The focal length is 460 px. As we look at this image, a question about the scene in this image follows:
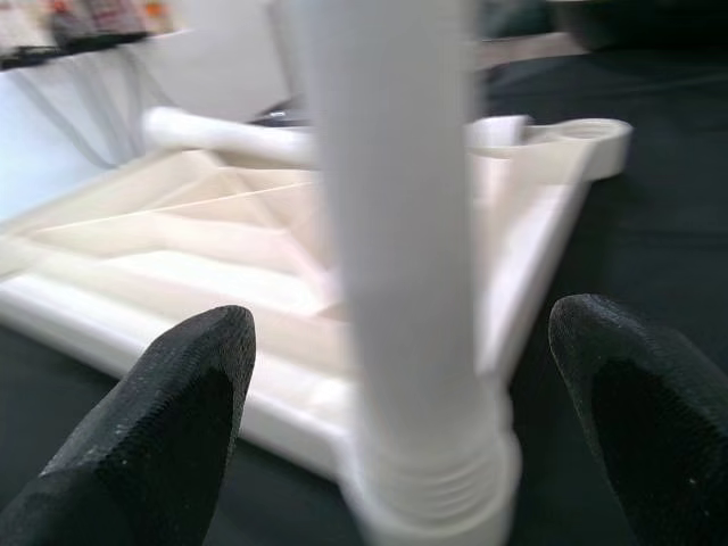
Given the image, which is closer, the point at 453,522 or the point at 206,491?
the point at 206,491

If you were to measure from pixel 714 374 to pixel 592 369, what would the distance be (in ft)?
0.063

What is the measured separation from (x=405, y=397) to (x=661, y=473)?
0.164 ft

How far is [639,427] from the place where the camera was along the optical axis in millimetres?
69

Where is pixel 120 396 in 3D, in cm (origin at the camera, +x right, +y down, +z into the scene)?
(-3.4, 1.8, 6.4)

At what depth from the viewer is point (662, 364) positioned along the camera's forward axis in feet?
0.219

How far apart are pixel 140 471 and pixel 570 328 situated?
0.079 m

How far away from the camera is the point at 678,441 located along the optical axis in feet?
0.202

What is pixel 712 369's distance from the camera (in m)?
0.067

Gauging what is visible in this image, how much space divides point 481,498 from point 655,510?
0.173 ft

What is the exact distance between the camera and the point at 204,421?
7.1 cm

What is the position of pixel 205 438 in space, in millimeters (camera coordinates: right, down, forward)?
(-25, 26, 71)

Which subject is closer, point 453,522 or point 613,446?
point 613,446

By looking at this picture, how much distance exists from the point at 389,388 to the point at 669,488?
0.054 m

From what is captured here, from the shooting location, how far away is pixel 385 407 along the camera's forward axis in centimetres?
10.6

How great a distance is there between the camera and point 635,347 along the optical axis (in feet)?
0.237

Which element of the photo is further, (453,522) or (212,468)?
(453,522)

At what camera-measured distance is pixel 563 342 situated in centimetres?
9.5

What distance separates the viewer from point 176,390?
0.213ft

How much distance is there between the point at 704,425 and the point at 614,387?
1.6cm

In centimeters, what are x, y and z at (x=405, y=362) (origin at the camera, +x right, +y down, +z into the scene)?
(0.9, 2.0, 9.8)
